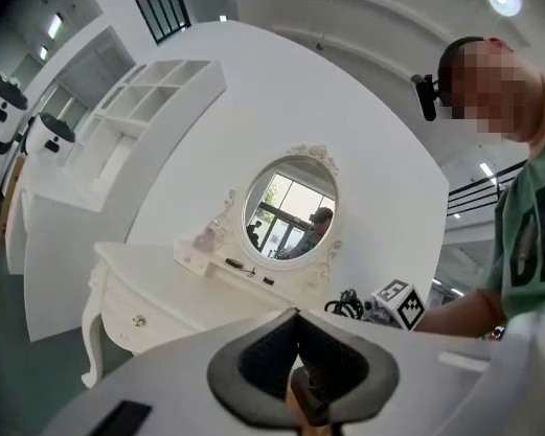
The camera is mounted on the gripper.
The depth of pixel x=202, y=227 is 0.845m.
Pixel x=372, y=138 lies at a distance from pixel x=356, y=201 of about 0.534m.
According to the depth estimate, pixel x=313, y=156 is 0.850m from the camera.
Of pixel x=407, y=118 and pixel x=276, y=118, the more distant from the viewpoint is pixel x=407, y=118.
